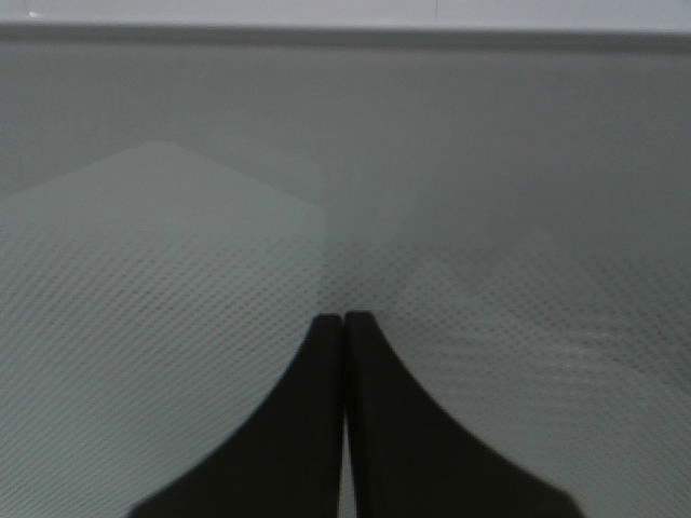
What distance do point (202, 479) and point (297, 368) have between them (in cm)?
3.1

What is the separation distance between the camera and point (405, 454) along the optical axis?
0.222 ft

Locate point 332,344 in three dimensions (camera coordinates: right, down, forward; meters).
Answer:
(-0.002, 0.021, 0.101)

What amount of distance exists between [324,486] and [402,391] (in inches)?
1.06

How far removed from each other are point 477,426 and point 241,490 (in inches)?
4.47

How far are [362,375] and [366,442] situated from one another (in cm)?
1.9

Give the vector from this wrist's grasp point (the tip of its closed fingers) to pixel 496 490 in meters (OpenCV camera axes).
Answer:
(0.017, -0.004, -0.063)

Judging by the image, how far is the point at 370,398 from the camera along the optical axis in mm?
83

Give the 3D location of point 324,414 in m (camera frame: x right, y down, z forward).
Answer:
(-0.003, 0.027, 0.079)

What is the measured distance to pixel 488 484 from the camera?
0.197ft

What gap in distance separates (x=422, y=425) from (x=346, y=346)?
3.0 cm

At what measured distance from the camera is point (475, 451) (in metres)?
0.07

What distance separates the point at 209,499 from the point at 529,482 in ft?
0.12

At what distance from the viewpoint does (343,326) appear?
0.364ft

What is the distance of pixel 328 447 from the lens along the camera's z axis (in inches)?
2.77

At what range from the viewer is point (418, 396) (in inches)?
3.31

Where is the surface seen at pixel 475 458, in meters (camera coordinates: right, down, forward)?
(0.016, 0.028, 0.067)

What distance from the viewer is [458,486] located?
60mm

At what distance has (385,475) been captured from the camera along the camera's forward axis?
0.206ft
